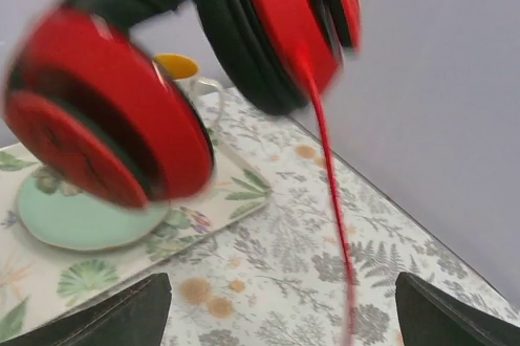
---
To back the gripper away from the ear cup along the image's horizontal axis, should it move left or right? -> Right
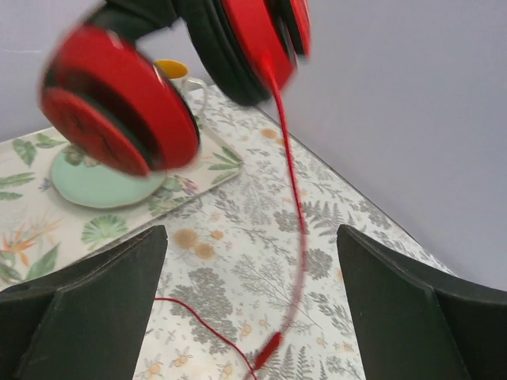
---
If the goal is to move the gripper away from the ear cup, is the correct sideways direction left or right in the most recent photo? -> Right
